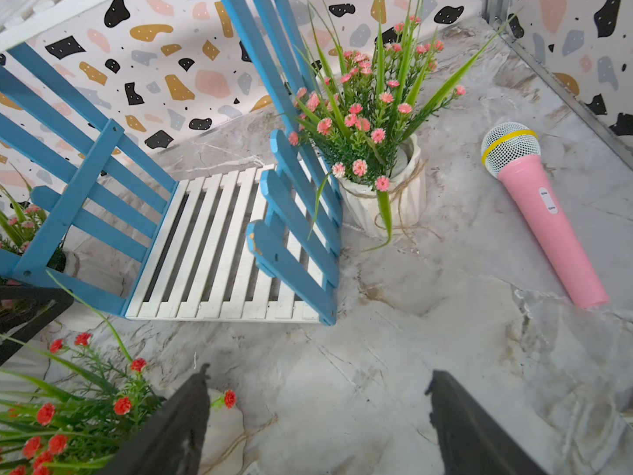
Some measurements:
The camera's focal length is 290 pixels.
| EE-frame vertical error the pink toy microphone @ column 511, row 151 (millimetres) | 16 up |
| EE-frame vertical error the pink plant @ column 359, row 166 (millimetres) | 25 up |
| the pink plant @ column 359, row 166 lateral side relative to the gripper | right |
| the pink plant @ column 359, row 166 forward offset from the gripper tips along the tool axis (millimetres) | 143 |
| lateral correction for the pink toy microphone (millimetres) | 182 to the right |
